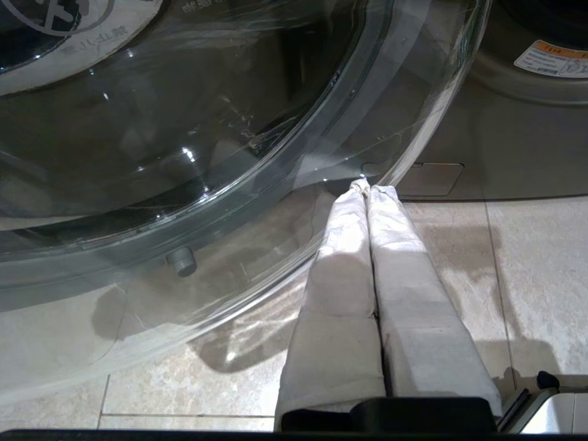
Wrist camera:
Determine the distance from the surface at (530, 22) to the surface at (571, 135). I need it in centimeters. about 21.1 centimeters
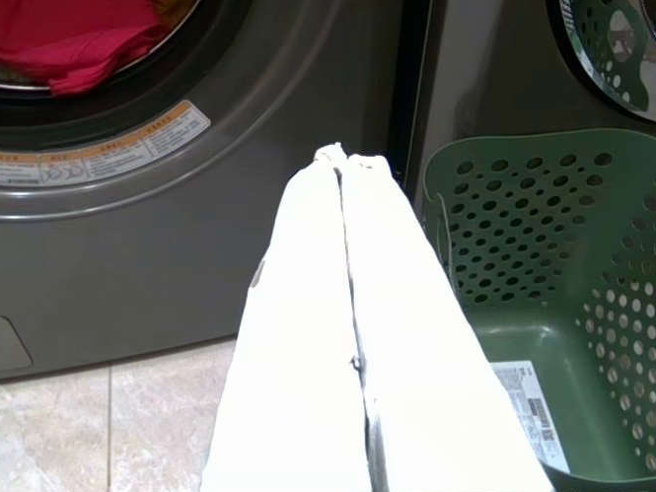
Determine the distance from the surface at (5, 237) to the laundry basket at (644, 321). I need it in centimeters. about 70.0 centimeters
